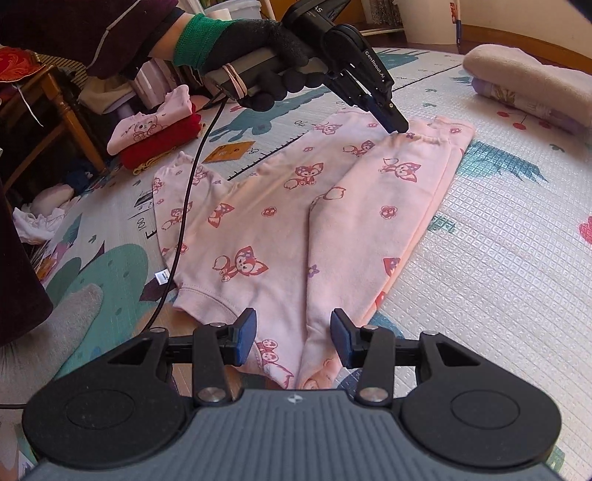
Locate any shirt and estimate the distance from the camera (millimetres). Answer: [281, 222], 263 millimeters
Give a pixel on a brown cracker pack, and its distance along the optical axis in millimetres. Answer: This image doesn't seem to have a brown cracker pack in it.
How far is point [356, 437] from me, looking through this camera? Report lengths in millimetres. Tell me briefly. Answer: In camera coordinates, point [356, 437] has a depth of 43 millimeters.
